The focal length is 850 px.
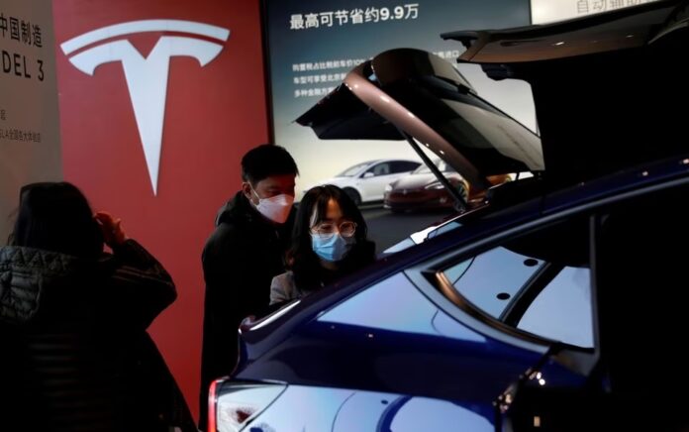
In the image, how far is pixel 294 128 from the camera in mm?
4855

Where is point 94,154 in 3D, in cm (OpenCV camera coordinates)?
(-150, -37, 509)

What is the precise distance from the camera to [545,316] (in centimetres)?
229

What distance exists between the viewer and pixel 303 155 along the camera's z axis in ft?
15.9

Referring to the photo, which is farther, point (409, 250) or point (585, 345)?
point (585, 345)

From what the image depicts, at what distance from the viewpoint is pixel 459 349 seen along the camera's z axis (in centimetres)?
169

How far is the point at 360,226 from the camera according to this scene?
288 centimetres

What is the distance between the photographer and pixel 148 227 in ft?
16.7

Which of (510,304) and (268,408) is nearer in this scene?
(268,408)

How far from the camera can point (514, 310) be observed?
230 cm

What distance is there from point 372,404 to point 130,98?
372cm

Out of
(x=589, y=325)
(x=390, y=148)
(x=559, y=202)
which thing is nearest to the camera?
(x=559, y=202)

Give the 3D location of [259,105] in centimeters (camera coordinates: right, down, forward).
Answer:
(-49, -63, 487)

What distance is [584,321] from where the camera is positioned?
2164mm

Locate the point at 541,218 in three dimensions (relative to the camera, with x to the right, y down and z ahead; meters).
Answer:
(0.38, 0.00, 1.66)

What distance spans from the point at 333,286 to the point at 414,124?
2.28ft

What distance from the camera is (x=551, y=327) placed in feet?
7.37

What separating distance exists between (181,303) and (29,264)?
2.78 meters

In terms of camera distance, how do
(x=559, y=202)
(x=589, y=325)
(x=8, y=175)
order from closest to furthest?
(x=559, y=202)
(x=589, y=325)
(x=8, y=175)

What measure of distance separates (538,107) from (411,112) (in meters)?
0.37

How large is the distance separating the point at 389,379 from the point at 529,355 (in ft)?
0.93

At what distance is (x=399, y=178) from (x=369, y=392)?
3106mm
